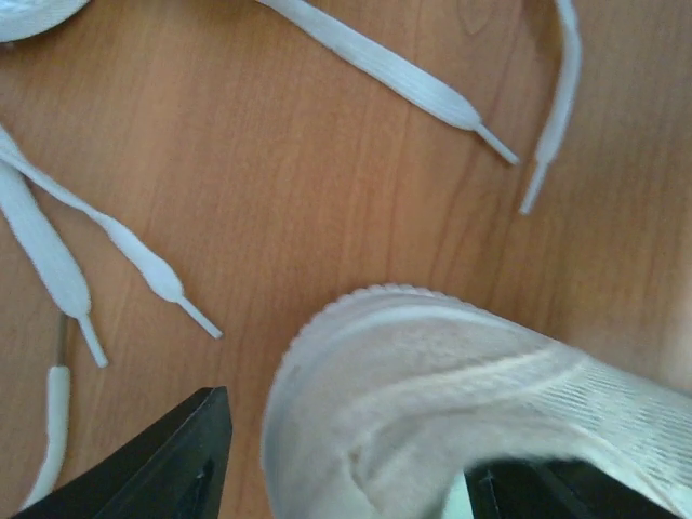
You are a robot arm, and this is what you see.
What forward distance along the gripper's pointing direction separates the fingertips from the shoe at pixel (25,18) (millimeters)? roughly 84 millimeters
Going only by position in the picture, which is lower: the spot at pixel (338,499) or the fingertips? the spot at pixel (338,499)
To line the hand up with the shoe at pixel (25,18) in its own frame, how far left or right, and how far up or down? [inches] left 4 inches, up 3 inches
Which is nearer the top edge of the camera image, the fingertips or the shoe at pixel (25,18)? the shoe at pixel (25,18)
